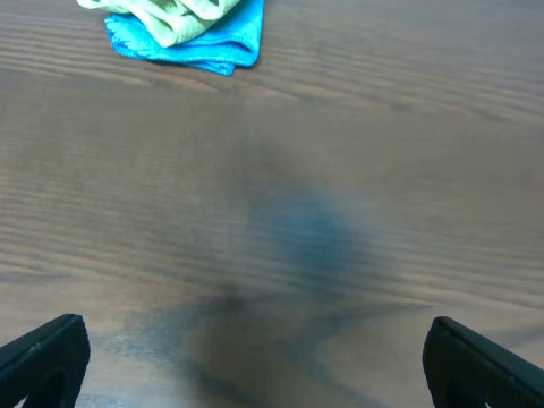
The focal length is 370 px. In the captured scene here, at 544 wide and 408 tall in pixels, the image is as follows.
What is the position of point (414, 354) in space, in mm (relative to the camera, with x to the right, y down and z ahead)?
(92, 97, 242)

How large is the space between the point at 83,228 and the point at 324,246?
0.17 meters

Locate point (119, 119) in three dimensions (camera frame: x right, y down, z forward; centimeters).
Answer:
(-13.0, -7.2, 30.6)

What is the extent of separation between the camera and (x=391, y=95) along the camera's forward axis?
35.3 cm

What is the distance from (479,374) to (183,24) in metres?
0.32

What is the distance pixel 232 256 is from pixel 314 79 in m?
0.19

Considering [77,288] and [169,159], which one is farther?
[169,159]

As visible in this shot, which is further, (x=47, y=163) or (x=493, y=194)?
(x=493, y=194)

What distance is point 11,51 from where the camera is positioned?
331 millimetres

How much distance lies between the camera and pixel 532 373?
6.7 centimetres

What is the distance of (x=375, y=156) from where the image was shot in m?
0.32

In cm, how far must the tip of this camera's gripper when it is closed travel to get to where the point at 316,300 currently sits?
16.3

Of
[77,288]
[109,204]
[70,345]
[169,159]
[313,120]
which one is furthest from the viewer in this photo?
[313,120]

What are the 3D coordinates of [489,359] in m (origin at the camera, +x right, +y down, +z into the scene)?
(0.042, 0.030, 0.072)

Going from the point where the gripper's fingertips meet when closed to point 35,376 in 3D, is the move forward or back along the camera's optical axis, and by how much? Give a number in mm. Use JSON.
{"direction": "back", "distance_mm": 23}

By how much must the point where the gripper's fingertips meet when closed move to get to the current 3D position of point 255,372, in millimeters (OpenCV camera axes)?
(-5, 70, 131)

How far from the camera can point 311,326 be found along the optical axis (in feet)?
0.80

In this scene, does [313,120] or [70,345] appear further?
[313,120]

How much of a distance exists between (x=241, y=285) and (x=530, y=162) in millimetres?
276

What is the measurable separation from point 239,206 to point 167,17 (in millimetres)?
170

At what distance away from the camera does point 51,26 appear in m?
0.35

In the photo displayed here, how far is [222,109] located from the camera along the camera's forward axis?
1.059 ft

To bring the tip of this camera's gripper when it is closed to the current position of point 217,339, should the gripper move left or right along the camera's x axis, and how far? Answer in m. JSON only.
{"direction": "left", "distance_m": 0.029}

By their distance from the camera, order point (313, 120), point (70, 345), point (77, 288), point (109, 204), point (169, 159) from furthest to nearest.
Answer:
1. point (313, 120)
2. point (169, 159)
3. point (109, 204)
4. point (77, 288)
5. point (70, 345)

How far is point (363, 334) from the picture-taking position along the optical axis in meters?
0.24

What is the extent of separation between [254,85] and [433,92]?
0.17 metres

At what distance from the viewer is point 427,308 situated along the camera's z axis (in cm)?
25.7
